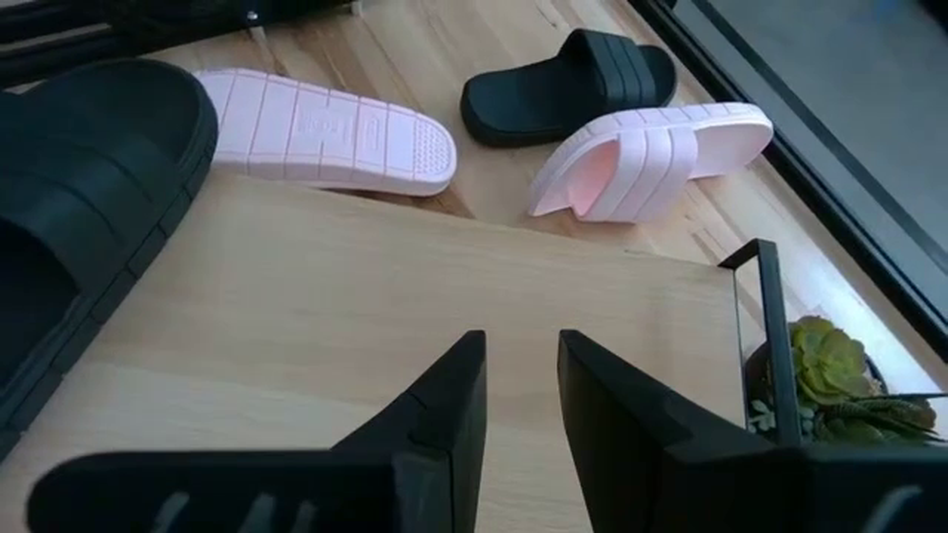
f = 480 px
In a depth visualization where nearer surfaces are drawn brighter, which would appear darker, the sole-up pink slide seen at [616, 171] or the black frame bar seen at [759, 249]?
The sole-up pink slide.
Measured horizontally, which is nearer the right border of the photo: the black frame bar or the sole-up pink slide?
The black frame bar.
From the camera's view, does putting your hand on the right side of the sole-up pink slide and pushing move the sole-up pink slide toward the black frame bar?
No.
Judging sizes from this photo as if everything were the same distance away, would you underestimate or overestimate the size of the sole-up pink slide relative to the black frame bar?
Underestimate.
